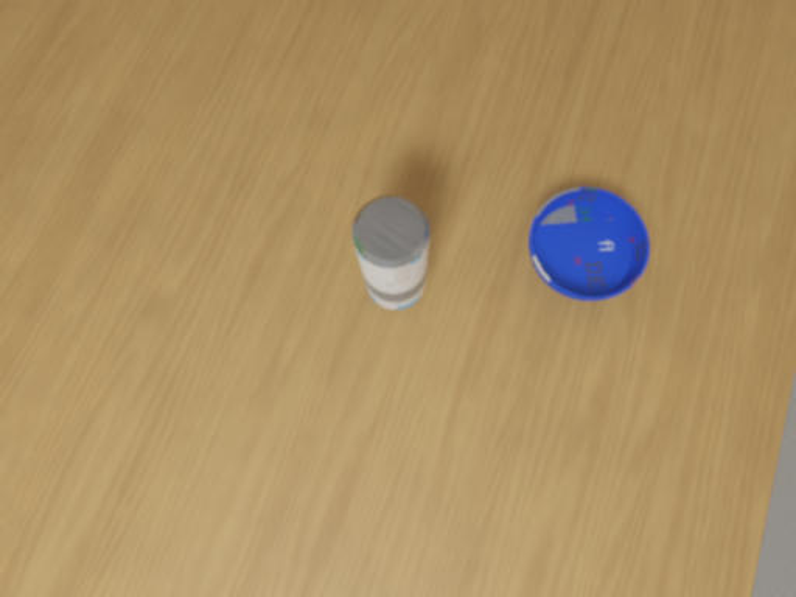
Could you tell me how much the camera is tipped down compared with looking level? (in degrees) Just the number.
76
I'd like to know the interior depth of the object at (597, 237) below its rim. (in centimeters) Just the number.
2
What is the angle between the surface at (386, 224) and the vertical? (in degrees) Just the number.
90
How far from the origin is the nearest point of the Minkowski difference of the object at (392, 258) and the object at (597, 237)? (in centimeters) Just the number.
9
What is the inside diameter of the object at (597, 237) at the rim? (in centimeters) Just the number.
10
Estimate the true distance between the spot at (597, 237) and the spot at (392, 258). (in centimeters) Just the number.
23
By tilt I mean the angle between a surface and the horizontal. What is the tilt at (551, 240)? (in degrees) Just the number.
0
